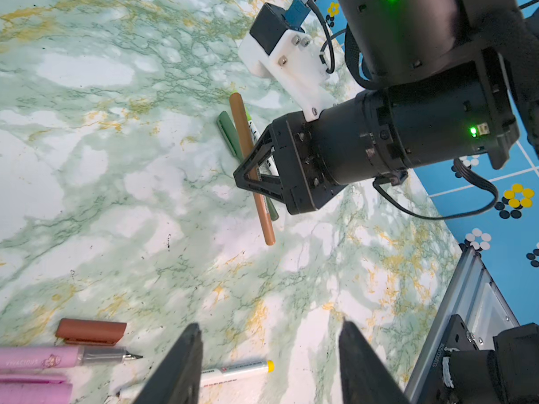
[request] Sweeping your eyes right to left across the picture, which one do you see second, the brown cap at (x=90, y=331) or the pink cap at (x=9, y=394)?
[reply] the pink cap
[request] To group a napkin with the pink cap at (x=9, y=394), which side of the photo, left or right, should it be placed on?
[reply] left
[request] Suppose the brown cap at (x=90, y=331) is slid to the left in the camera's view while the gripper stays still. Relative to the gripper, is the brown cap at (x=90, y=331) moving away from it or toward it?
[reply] away from it
